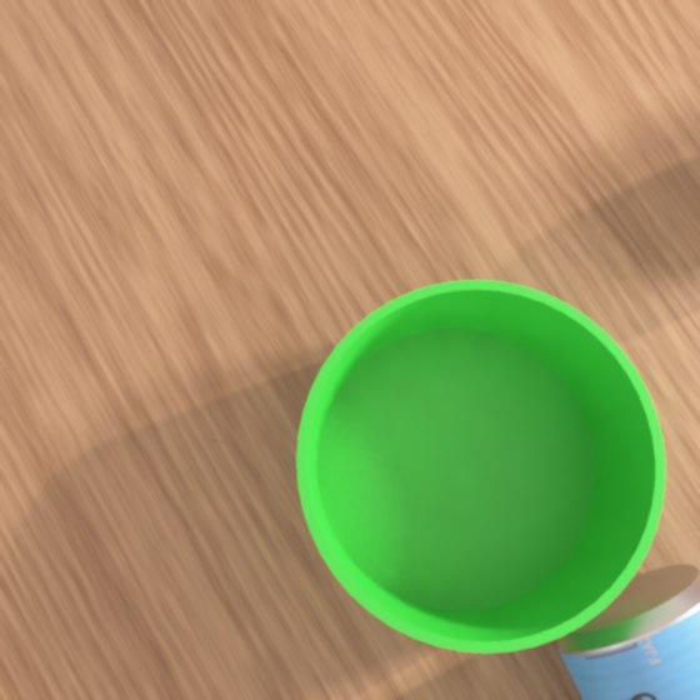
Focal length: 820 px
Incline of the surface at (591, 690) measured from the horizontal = 72°
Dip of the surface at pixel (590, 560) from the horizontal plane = 88°
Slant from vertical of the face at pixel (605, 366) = 1°
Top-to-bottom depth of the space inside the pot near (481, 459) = 0.050 m
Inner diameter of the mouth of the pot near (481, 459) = 0.099 m
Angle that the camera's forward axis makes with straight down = 10°
